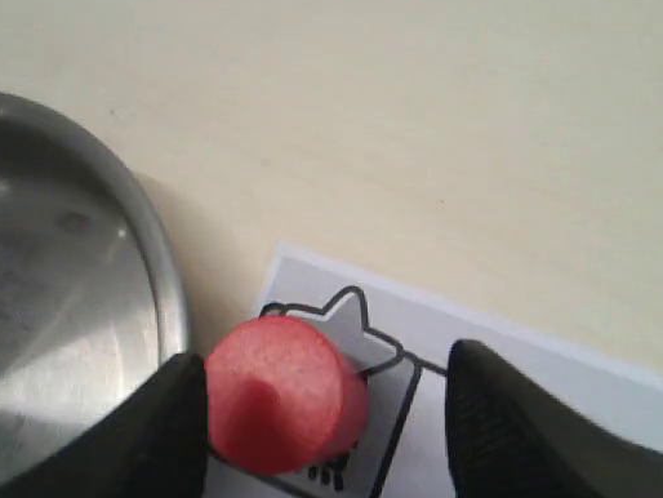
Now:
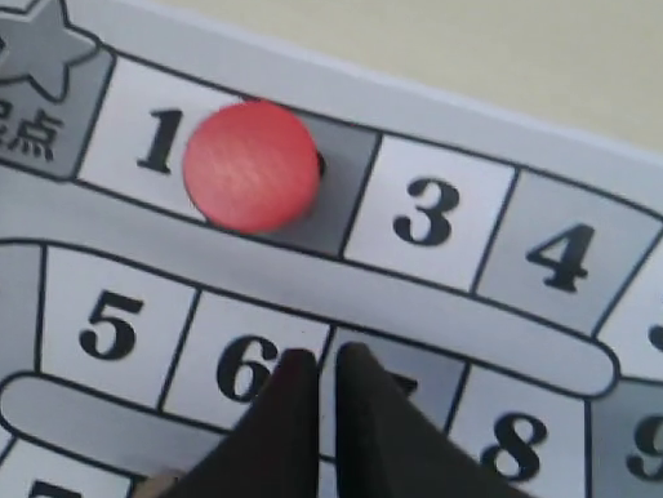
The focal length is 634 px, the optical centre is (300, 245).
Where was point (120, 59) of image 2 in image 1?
[424, 371]
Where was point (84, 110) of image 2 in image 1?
[382, 428]
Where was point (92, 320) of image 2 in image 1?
out of view
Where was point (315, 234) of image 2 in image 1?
out of view
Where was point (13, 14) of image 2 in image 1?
[310, 313]
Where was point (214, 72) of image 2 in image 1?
hidden
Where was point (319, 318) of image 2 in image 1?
out of view
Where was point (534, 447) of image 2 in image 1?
out of view
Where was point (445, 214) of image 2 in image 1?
out of view
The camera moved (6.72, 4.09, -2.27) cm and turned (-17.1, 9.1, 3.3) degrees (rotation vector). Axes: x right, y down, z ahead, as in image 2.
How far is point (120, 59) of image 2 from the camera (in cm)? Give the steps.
In image 1: (424, 371)
Lens distortion: small
Without the rotation = (424, 371) rotated by (17.1, -9.1, -3.3) degrees = (322, 175)
Disparity in x = 322 − 120 = 202 px
Pixels from centre = 322 − 300 = 22 px
Depth = (focal length × move right − pixels from centre × move ahead) ÷ disparity = (634 × 6.72 − 22 × (-2.27)) ÷ 202 = (4260.48 − (-49.94)) ÷ 202 = 4310.42 ÷ 202 = 21.3 cm
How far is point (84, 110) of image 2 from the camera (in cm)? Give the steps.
In image 1: (382, 428)
Lens distortion: small
Without the rotation = (382, 428) rotated by (17.1, -9.1, -3.3) degrees = (284, 231)
Disparity in x = 284 − 84 = 200 px
Pixels from centre = 284 − 300 = -16 px
Depth = (focal length × move right − pixels from centre × move ahead) ÷ disparity = (634 × 6.72 − (-16) × (-2.27)) ÷ 200 = (4260.48 − 36.32) ÷ 200 = 4224.16 ÷ 200 = 21.1 cm
